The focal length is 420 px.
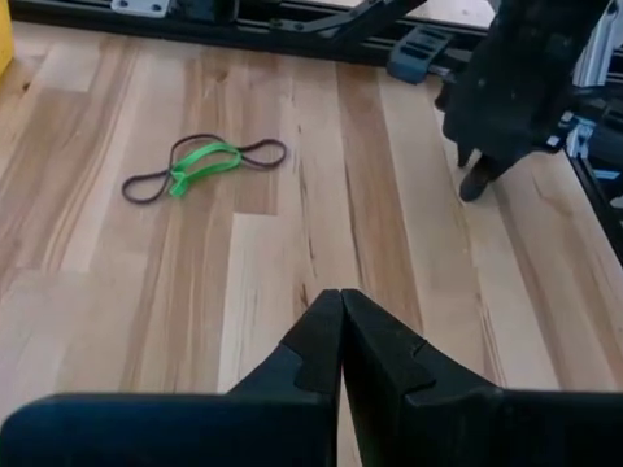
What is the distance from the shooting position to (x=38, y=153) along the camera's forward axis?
308 millimetres

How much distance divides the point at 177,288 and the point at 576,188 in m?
0.359

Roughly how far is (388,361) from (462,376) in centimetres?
1.1

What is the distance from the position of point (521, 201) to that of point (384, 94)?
16.4 cm

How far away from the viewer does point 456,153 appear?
38.6cm

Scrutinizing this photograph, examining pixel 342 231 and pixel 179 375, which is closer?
pixel 179 375

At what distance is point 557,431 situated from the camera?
0.036m

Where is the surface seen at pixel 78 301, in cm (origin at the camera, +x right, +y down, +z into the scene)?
(-14.2, 4.2, 25.2)

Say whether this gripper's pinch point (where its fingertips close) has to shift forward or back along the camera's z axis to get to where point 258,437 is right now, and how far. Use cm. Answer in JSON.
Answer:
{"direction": "back", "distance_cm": 7.4}

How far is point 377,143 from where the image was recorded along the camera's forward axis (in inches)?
14.81

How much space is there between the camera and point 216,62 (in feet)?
1.313

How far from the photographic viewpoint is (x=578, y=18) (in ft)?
0.785

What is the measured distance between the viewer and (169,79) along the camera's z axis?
1.235 feet

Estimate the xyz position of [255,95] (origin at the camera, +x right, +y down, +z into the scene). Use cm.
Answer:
(-5.2, -12.6, 38.5)

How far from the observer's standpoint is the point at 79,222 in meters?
0.282

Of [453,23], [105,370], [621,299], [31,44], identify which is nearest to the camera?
[105,370]

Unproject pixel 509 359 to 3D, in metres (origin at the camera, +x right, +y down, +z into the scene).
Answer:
(0.132, 0.084, 0.280)

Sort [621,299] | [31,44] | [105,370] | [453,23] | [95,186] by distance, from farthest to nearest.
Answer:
[453,23], [31,44], [621,299], [95,186], [105,370]

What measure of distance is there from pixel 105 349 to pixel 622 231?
1.362 feet

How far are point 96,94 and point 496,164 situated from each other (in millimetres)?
338

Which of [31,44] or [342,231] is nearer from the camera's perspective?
[342,231]

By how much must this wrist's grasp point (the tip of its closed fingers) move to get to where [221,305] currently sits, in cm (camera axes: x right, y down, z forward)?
(-6.6, 2.6, 15.8)

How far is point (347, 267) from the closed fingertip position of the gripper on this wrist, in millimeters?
190

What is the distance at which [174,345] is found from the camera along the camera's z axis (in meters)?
0.248

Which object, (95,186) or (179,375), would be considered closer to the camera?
(179,375)

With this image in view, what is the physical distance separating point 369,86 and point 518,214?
0.614ft

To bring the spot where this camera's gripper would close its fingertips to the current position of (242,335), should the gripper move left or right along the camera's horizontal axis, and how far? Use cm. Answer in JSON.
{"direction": "left", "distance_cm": 5.1}
